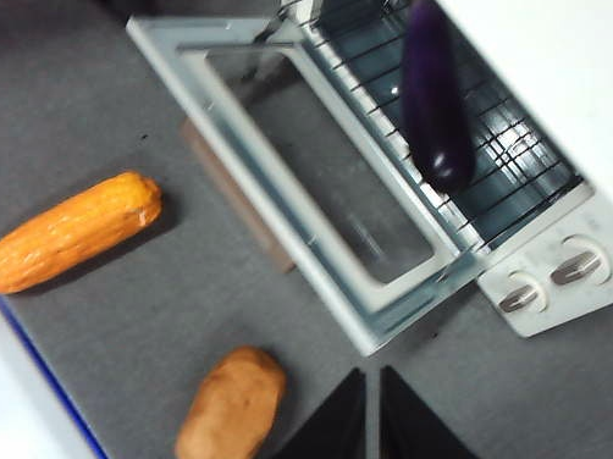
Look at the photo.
How wide is the eggplant, for grasping purposes (centimetres)?
4.4 cm
Distance of the eggplant from the lens (centimetres)?
42.0 cm
